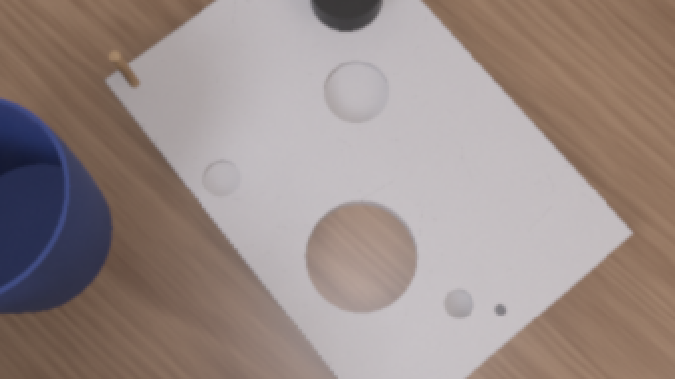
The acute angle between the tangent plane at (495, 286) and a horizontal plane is 0 degrees.
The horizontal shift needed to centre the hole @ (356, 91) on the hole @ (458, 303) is 4.0 in.
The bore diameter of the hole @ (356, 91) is 1.2 in.
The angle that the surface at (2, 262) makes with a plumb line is 90 degrees.
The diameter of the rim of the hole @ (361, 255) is 1.9 in.
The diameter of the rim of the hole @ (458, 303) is 0.5 in.
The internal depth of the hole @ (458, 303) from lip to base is 0.2 in.
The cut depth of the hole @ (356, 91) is 0.2 in.
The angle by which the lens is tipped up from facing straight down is 14 degrees.
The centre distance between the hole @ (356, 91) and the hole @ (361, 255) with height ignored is 2.9 in.
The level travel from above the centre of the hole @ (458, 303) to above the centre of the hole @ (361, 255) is 1.8 in.
